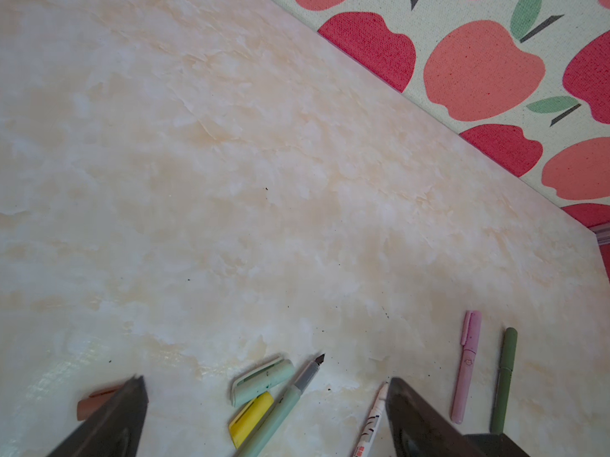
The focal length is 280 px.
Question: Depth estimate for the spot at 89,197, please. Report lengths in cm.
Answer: 20.5 cm

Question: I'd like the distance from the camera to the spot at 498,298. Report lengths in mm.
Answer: 458 mm

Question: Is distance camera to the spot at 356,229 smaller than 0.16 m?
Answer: No

